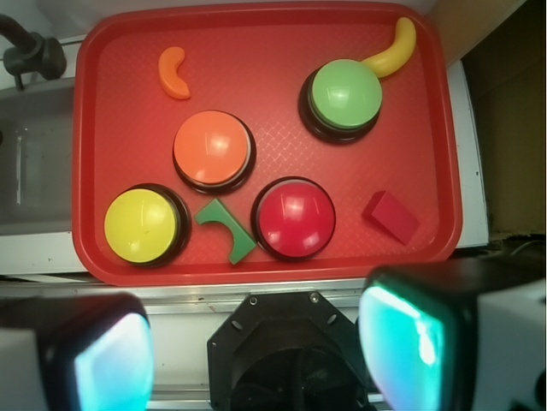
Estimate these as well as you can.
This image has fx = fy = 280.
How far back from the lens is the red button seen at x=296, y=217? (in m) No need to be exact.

0.27

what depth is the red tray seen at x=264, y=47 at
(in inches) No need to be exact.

12

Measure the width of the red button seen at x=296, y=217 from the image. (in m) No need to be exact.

0.08

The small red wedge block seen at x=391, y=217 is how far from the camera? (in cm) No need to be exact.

29

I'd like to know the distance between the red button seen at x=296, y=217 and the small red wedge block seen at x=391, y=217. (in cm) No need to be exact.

11

